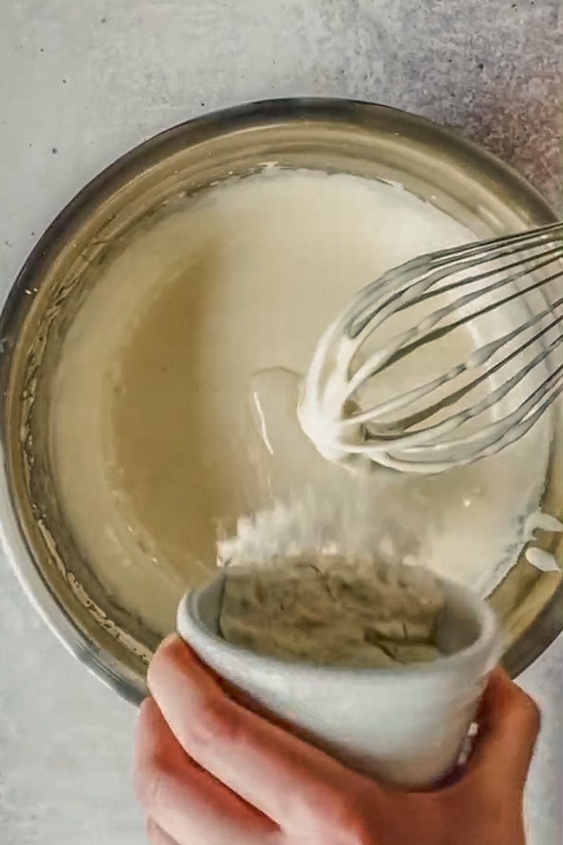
Need to know the nearer one: the ceramic cup rim at (305,667) or the batter in bowl at (236,384). The ceramic cup rim
Let me know the depth of the white ceramic cup at (367,698). (in meters) Approximately 0.37m
How far apart, point to point, are the white ceramic cup at (367,698) and the batter in bowl at (236,384) (meters)? Approximately 0.22m
Say how far point (295,170) is from the ceramic cup rim at (305,667). (in meters) Approximately 0.23m
Can you estimate how far point (27,313) is from point (46,665) (meters)? Approximately 0.15m
does point (46,665) sit further than 0.27m away from the lens
Answer yes or no. Yes
Depth to point (27,313), please. (in meters) Approximately 0.54m
